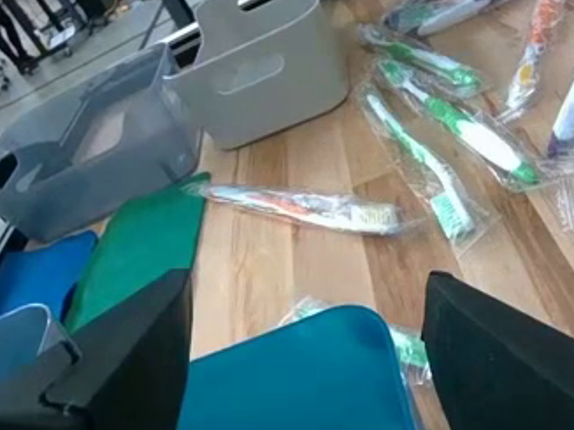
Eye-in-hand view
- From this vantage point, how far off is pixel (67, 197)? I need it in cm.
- 49.5 cm
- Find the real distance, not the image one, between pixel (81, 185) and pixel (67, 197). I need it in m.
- 0.020 m
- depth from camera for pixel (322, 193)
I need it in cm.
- 38.5 cm
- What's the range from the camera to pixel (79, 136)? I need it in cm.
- 70.1 cm
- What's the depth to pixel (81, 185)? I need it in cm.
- 48.8 cm
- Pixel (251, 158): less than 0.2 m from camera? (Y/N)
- N
